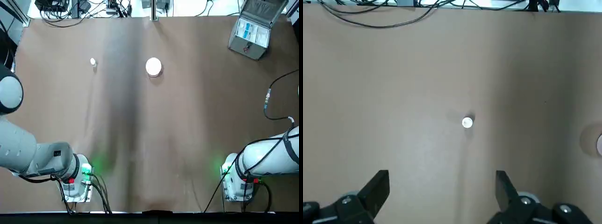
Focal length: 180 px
the vitamin box at pixel <467, 122> offset from the gripper tips along pointing direction: 42 cm
L/R of the vitamin box at pixel <467, 122> w.r.t. gripper: right
